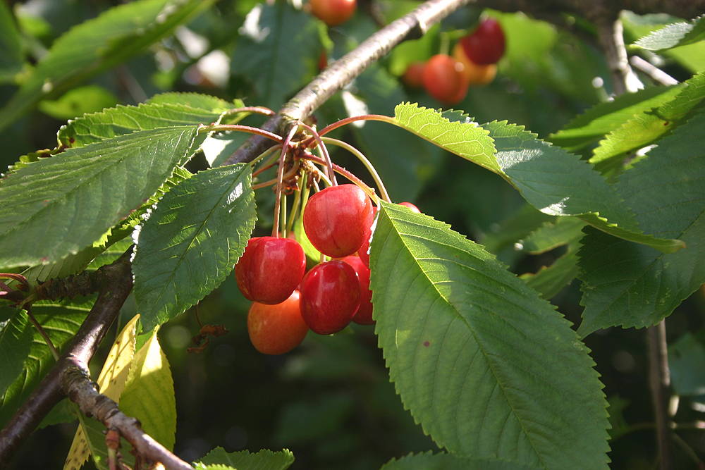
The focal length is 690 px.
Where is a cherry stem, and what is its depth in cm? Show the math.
Location: (280, 182)
Opposite edges: (273, 236), (294, 126)
Apparent size = sqrt((294 - 273)^2 + (236 - 126)^2) = 112 px
Actual size: about 3.2 cm
Depth = focal length * actual size / apparent size = 690 * 3.2 / 112 = 19.7 cm
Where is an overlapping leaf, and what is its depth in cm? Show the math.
Location: (532, 169)
Opposite edges: (399, 106), (680, 245)
Apparent size = sqrt((680 - 399)^2 + (245 - 106)^2) = 313 px
Actual size: about 8.3 cm
Depth = focal length * actual size / apparent size = 690 * 8.3 / 313 = 18.3 cm
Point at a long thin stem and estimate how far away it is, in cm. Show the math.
Location: (364, 163)
Opposite edges: (330, 137), (390, 201)
Apparent size = sqrt((390 - 330)^2 + (201 - 137)^2) = 88 px
Actual size: about 2.6 cm
Depth = focal length * actual size / apparent size = 690 * 2.6 / 88 = 20.4 cm
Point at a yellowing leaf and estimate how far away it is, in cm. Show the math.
Location: (151, 393)
Opposite edges: (145, 342), (165, 447)
Apparent size = sqrt((165 - 145)^2 + (447 - 342)^2) = 107 px
Actual size: about 3.0 cm
Depth = focal length * actual size / apparent size = 690 * 3.0 / 107 = 19.3 cm
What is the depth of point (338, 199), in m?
0.179
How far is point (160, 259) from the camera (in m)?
0.170
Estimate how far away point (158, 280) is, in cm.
16.7
